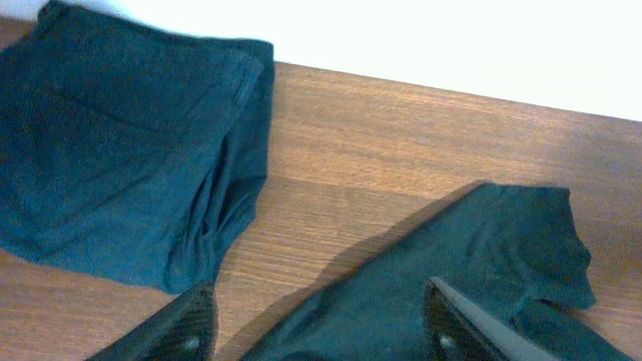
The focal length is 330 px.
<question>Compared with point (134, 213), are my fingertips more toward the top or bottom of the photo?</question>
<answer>The fingertips are nearer the bottom of the photo than point (134, 213).</answer>
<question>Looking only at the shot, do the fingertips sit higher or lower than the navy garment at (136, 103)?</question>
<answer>The fingertips are lower in the shot.</answer>
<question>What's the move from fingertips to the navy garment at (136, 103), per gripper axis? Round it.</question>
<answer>I'd say 18 cm to the left, 0 cm up and 24 cm forward.</answer>
